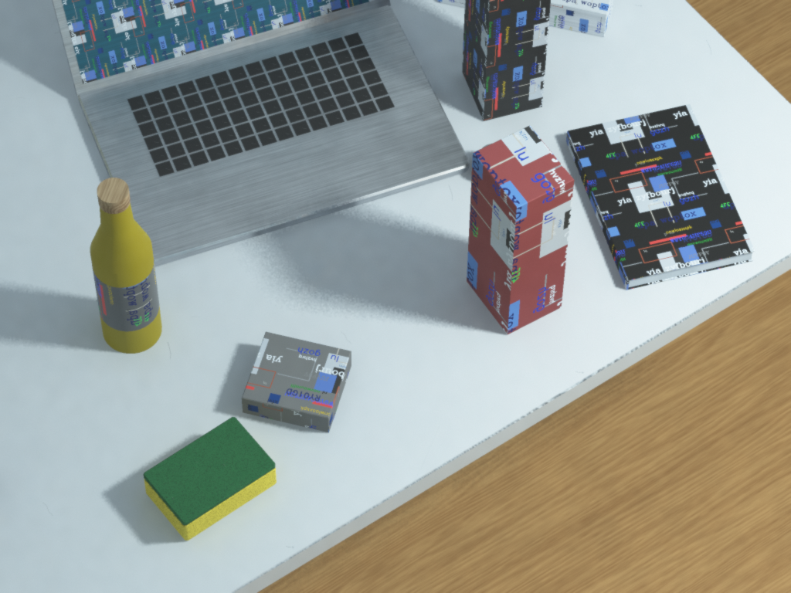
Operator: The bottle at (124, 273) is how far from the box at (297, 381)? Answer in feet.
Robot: Approximately 0.7 ft
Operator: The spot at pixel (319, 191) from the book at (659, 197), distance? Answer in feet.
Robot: Approximately 1.2 ft
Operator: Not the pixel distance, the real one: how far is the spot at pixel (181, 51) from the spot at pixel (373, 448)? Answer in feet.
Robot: Approximately 1.7 ft
